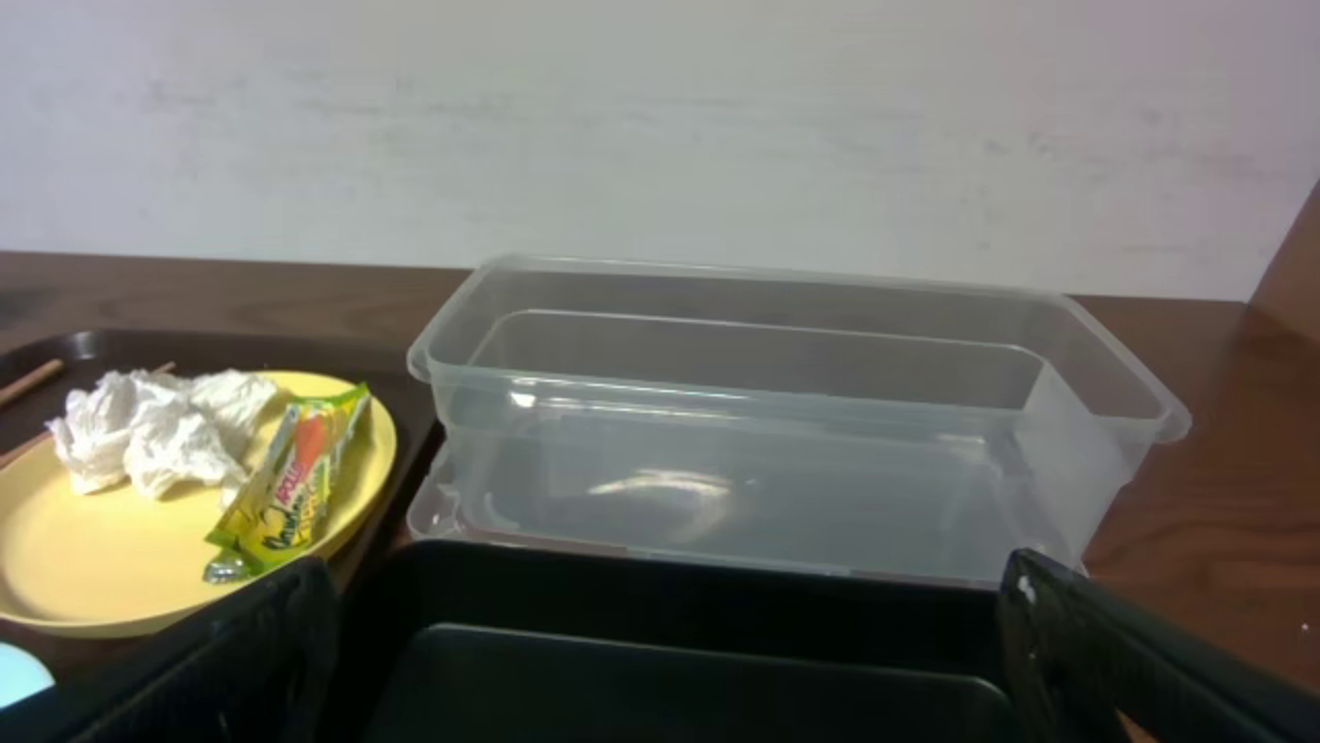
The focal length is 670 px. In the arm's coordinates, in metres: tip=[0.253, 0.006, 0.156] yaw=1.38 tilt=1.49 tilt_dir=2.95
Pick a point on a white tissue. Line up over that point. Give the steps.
White tissue: pixel (153, 430)
Where the gripper would land: below the picture
Offset right in the picture ≈ -0.247 m
Offset up in the picture ≈ 0.203 m
Picture right, in the arm's axes = (cos(yaw), sin(yaw)) = (cos(1.38), sin(1.38)) = (0.190, 0.982)
Picture up, in the arm's axes = (-sin(yaw), cos(yaw)) = (-0.982, 0.190)
Move = offset right × picture right + offset up × picture up = -0.247 × (0.190, 0.982) + 0.203 × (-0.982, 0.190) = (-0.246, -0.204) m
Target = tip + move = (0.253, 0.006) + (-0.246, -0.204) = (0.007, -0.198) m
Distance to move = √((-0.246)² + (-0.204)²) = 0.320 m
Already lined up (within 0.02 m)? 0.320 ≥ 0.02, so no
